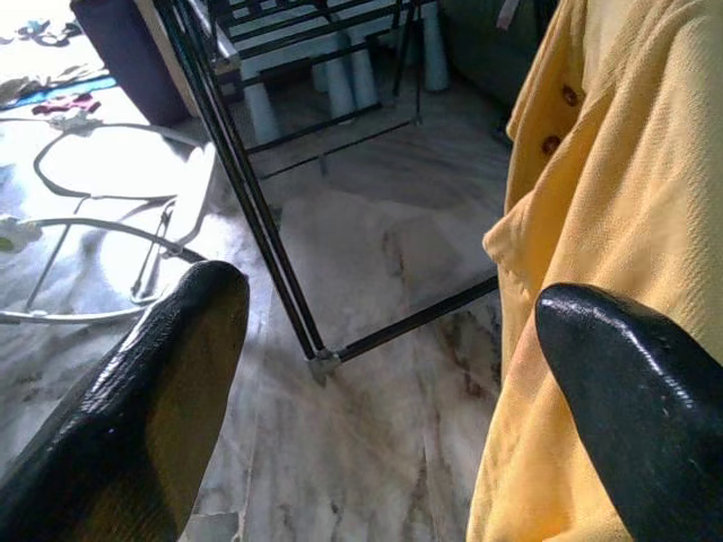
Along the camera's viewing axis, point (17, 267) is 45.8 in out.
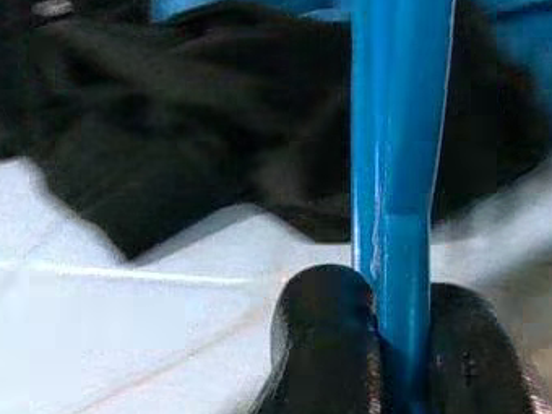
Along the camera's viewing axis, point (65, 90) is 10.1 in out.
